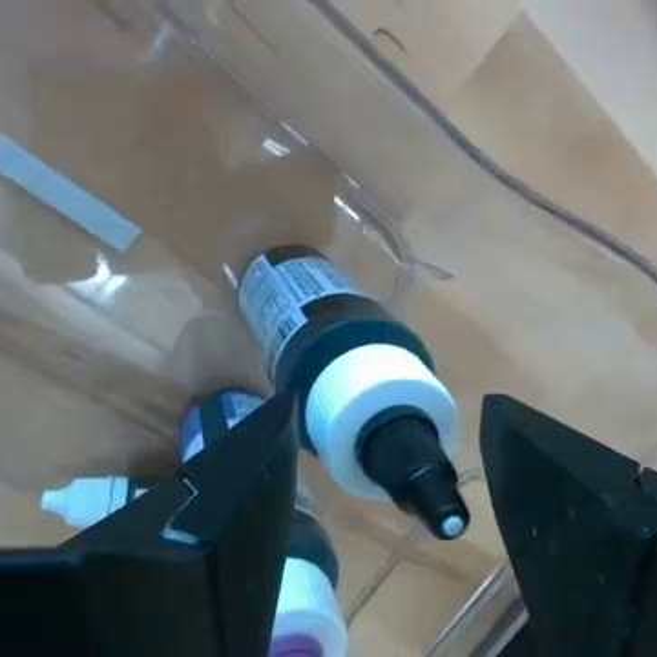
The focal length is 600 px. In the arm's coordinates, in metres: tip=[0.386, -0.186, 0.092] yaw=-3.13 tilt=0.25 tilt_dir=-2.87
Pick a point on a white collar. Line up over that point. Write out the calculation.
White collar: pixel (353, 387)
Where the gripper would land: (403, 430)
Offset right in the image ~ -0.008 m
Offset up in the image ~ 0.006 m
Image right, in the arm's axes = (cos(yaw), sin(yaw)) = (cos(-3.13), sin(-3.13)) = (-1.000, -0.012)
Image up, in the arm's axes = (-sin(yaw), cos(yaw)) = (0.012, -1.000)
Move = offset right * image right + offset up * image up = -0.008 * (-1.000, -0.012) + 0.006 * (0.012, -1.000) = (0.008, -0.006) m
Target = tip + move = (0.386, -0.186) + (0.008, -0.006) = (0.394, -0.192) m
Length of the move = sqrt(0.008**2 + (-0.006)**2) = 0.010 m
Lined up already (within 0.02 m)? 0.010 < 0.02, so yes
